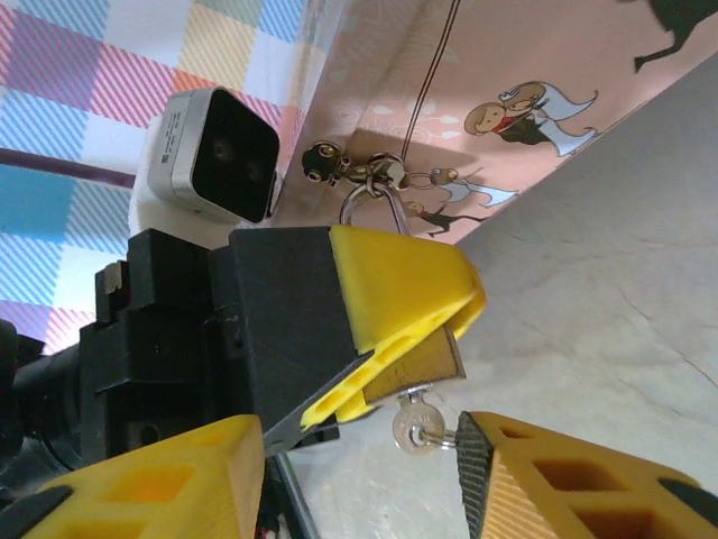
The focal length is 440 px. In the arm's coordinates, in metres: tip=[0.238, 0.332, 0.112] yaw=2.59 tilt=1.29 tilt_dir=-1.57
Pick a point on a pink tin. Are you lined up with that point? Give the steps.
Pink tin: pixel (539, 101)
Spot straight below the gripper: (644, 457)
Offset right in the image ≈ 0.035 m, after correcting for the viewing angle (in raw pixels, the point is left of the landing spot)
Offset up in the image ≈ 0.091 m
Image right, in the arm's axes = (cos(yaw), sin(yaw)) = (cos(2.59), sin(2.59)) = (-0.852, 0.524)
Image up, in the arm's axes = (-sin(yaw), cos(yaw)) = (-0.524, -0.852)
Move = offset right × image right + offset up × image up = 0.035 × (-0.852, 0.524) + 0.091 × (-0.524, -0.852) = (-0.078, -0.059) m
Target = tip + move = (0.238, 0.332) + (-0.078, -0.059) = (0.160, 0.273) m
Distance to move = √((-0.078)² + (-0.059)²) = 0.098 m
Lined up (within 0.02 m)? 0.098 ≥ 0.02, so no
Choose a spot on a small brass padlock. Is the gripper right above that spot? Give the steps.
Small brass padlock: pixel (425, 368)
Spot straight below the gripper: (644, 457)
Offset right in the image ≈ -0.009 m
Offset up in the image ≈ 0.020 m
Image right, in the arm's axes = (cos(yaw), sin(yaw)) = (cos(2.59), sin(2.59)) = (-0.852, 0.524)
Image up, in the arm's axes = (-sin(yaw), cos(yaw)) = (-0.524, -0.852)
Move = offset right × image right + offset up × image up = -0.009 × (-0.852, 0.524) + 0.020 × (-0.524, -0.852) = (-0.003, -0.022) m
Target = tip + move = (0.238, 0.332) + (-0.003, -0.022) = (0.235, 0.310) m
Distance to move = √((-0.003)² + (-0.022)²) = 0.022 m
Lined up (within 0.02 m)? 0.022 ≥ 0.02, so no
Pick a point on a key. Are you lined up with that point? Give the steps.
Key: pixel (415, 427)
Spot straight below the gripper: (644, 457)
Offset right in the image ≈ -0.018 m
Offset up in the image ≈ 0.006 m
Image right, in the arm's axes = (cos(yaw), sin(yaw)) = (cos(2.59), sin(2.59)) = (-0.852, 0.524)
Image up, in the arm's axes = (-sin(yaw), cos(yaw)) = (-0.524, -0.852)
Move = offset right × image right + offset up × image up = -0.018 × (-0.852, 0.524) + 0.006 × (-0.524, -0.852) = (0.012, -0.015) m
Target = tip + move = (0.238, 0.332) + (0.012, -0.015) = (0.250, 0.317) m
Distance to move = √(0.012² + (-0.015)²) = 0.019 m
Lined up (within 0.02 m)? 0.019 < 0.02, so yes
